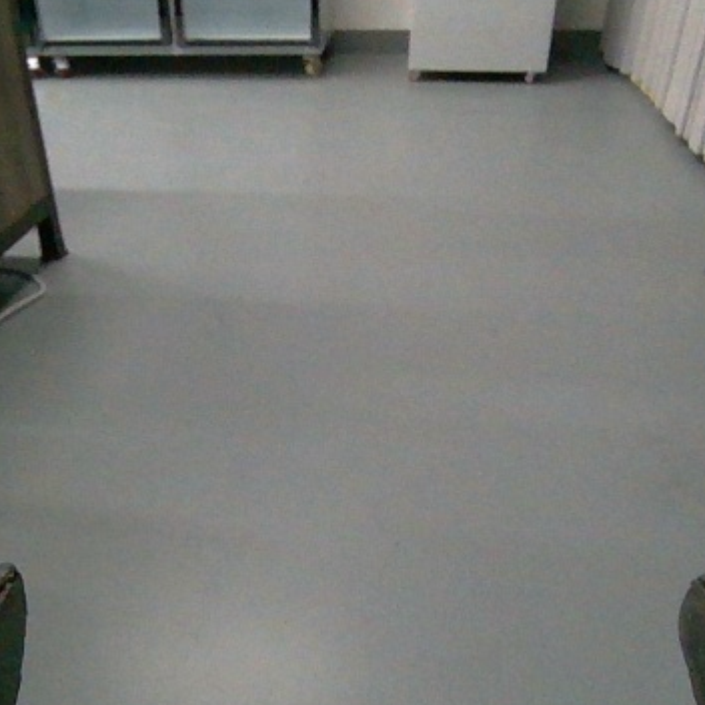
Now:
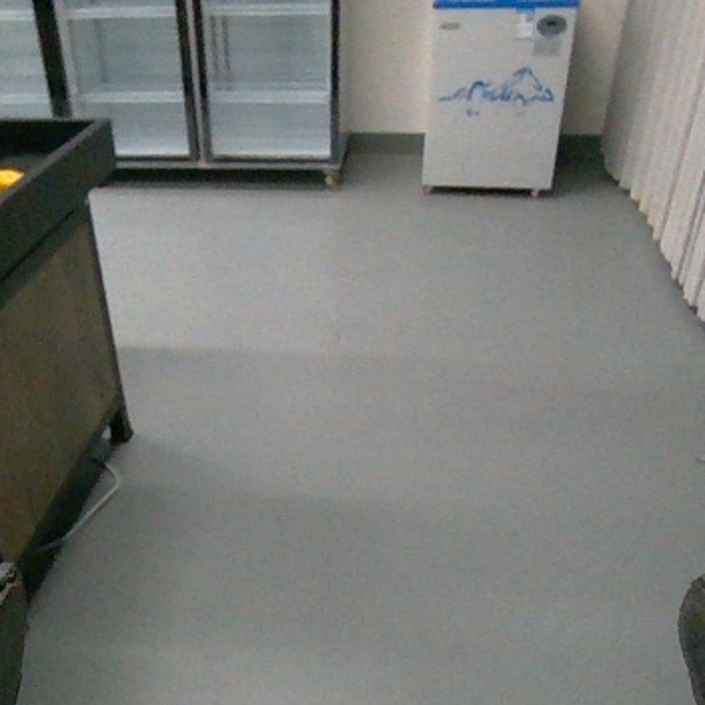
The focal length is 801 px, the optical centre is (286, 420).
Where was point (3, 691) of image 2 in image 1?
on the gripper
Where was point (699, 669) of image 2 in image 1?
on the gripper
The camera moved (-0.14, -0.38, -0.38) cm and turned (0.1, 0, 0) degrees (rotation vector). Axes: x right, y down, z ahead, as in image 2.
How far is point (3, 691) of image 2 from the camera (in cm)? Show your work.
In image 1: it moves with the camera, so can't triangulate
Depth ~ 9.1 cm
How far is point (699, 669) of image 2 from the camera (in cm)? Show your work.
In image 1: it moves with the camera, so can't triangulate
Depth ~ 9.6 cm
